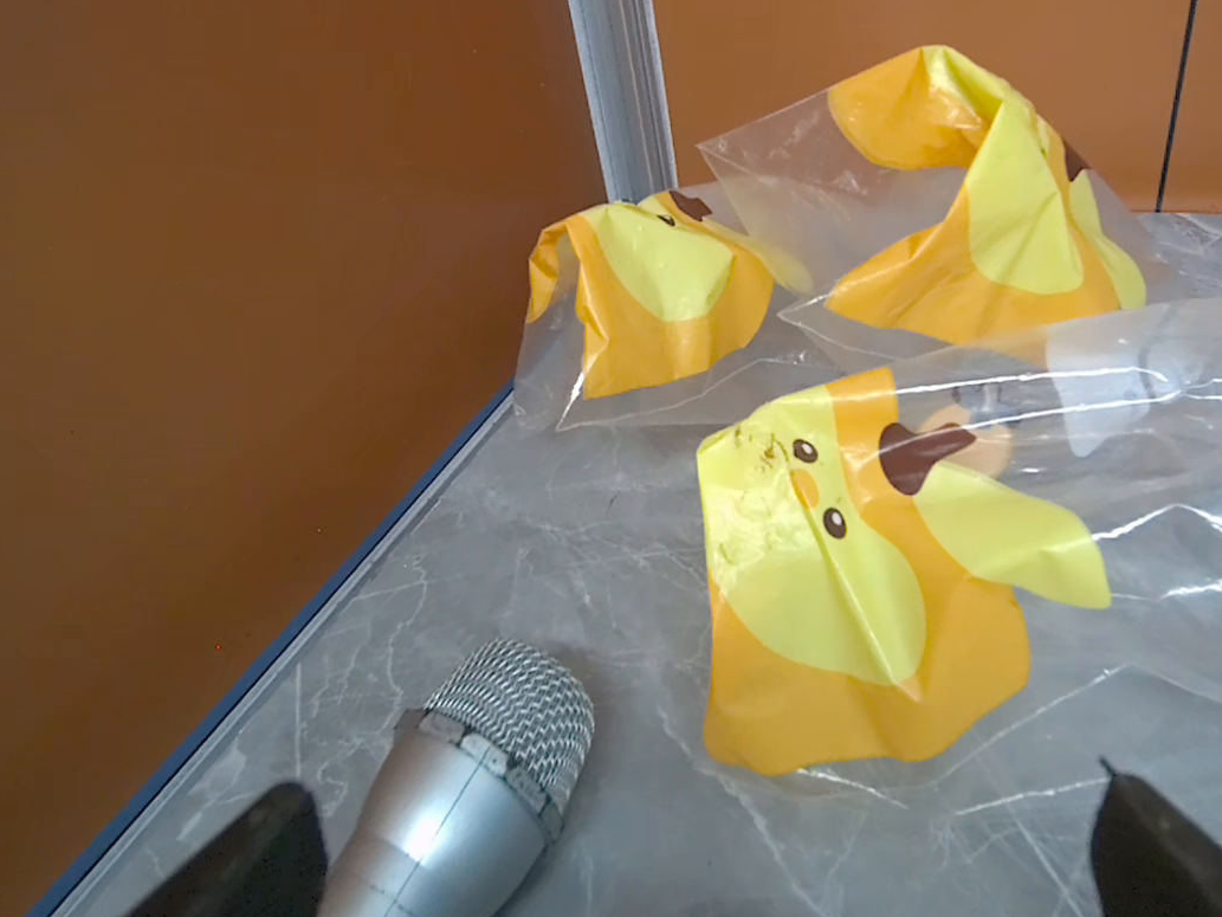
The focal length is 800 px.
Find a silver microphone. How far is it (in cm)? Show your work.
Pixel: (461, 804)
Edges: (348, 843), (494, 915)
Apparent size = sqrt((494 - 348)**2 + (915 - 843)**2) = 163 px
Actual size ~ 3.6 cm
Distance = focal length * actual size / apparent size = 800 * 3.6 / 163 = 17.7 cm
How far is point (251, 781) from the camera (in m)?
0.239
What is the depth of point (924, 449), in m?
0.198
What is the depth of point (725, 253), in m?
0.290
